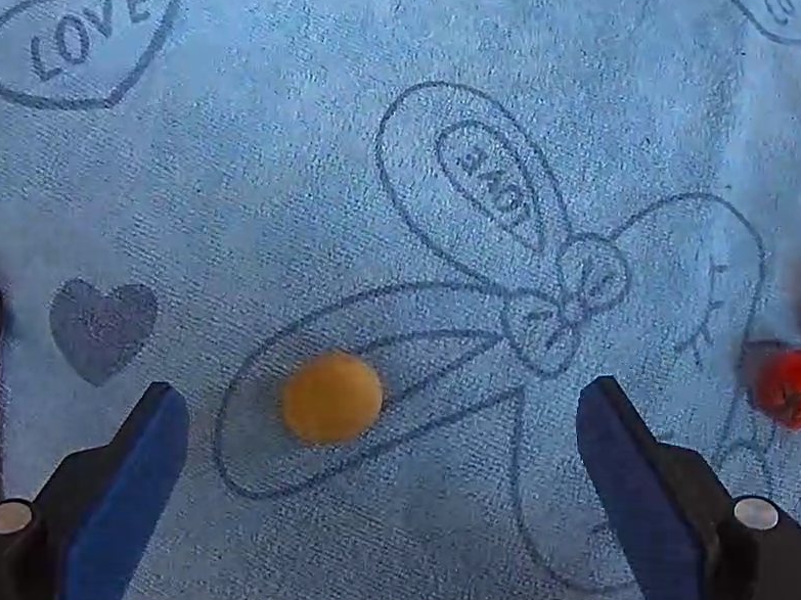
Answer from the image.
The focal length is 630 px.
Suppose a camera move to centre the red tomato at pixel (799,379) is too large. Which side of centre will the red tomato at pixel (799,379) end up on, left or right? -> Left
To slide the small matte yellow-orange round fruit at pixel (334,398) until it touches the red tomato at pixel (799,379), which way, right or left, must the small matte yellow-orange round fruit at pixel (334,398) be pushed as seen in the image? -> Right
